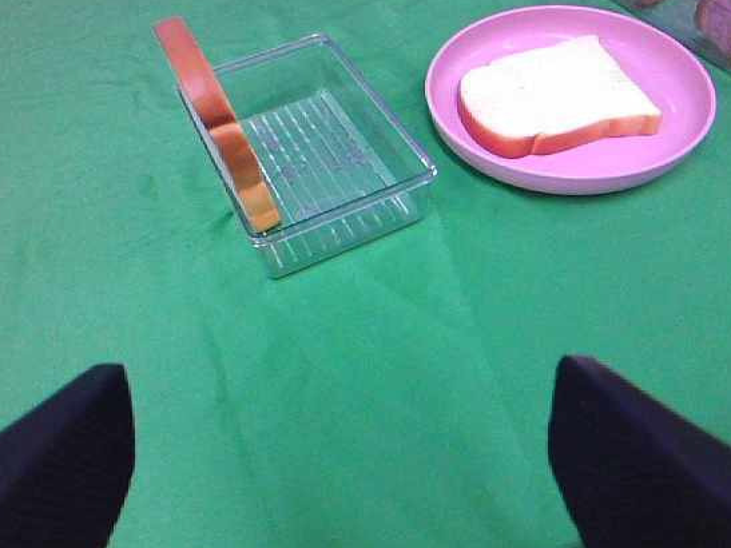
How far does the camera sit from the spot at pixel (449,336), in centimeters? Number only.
41.2
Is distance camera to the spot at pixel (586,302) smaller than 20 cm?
no
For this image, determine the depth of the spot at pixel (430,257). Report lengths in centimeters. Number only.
45.0
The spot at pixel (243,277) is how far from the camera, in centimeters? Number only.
44.8
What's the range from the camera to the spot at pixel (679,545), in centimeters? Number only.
8.5
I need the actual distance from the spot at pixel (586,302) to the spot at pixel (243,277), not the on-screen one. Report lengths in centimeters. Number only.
22.3
